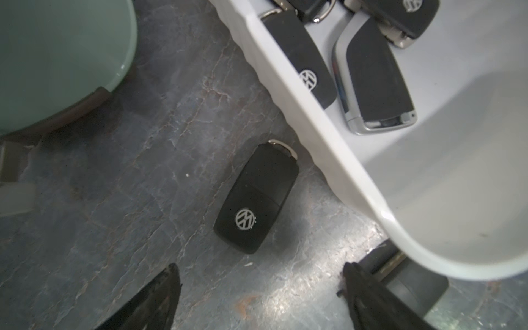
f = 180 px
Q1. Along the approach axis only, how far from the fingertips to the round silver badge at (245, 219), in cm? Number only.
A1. 2.4

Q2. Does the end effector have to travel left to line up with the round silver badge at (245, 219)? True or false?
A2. true

